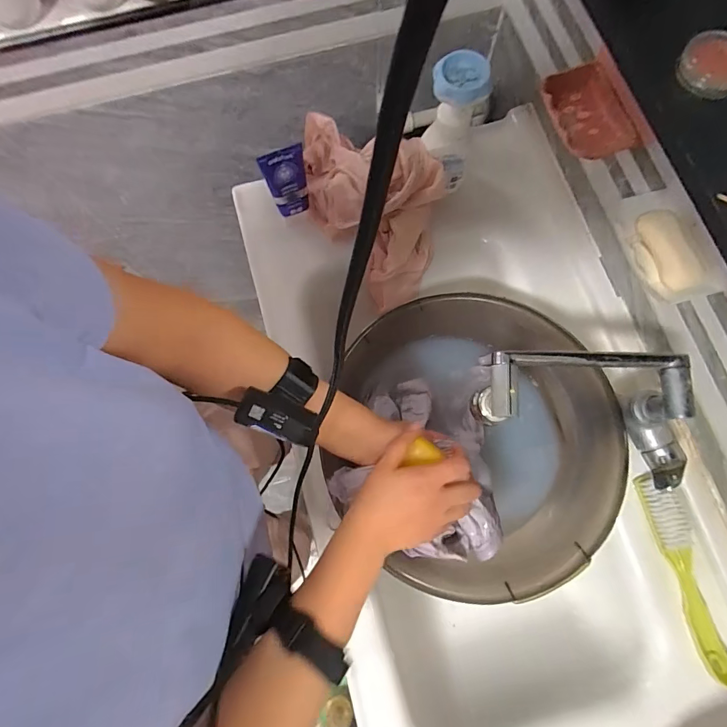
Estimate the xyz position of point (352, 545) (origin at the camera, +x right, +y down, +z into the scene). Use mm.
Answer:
(-10, 165, 365)

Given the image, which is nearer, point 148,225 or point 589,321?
point 589,321

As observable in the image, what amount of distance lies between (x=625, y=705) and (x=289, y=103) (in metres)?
1.025

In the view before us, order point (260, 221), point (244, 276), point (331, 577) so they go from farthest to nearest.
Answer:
1. point (244, 276)
2. point (260, 221)
3. point (331, 577)

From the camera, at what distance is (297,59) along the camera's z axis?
0.672 m

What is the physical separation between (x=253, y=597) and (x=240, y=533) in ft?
0.175

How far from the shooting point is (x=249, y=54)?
2.092ft

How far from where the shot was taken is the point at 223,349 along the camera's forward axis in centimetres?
34.8

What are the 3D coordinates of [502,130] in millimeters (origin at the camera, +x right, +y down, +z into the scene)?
(241, -404, 698)

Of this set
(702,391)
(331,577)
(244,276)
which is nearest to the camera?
(331,577)

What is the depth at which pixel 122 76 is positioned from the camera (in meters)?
0.603

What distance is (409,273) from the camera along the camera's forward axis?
0.647m

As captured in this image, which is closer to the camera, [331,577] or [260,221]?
[331,577]

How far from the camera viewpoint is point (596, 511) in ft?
1.521

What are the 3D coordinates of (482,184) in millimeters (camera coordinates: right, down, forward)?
(215, -325, 728)

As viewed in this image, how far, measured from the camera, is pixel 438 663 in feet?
1.970

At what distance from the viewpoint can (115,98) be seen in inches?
24.88

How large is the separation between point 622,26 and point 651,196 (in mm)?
198

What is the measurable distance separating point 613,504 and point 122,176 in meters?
0.974

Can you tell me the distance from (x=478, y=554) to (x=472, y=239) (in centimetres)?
45.8

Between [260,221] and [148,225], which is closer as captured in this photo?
[260,221]

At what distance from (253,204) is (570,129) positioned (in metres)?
0.455

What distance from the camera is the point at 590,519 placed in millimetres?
461
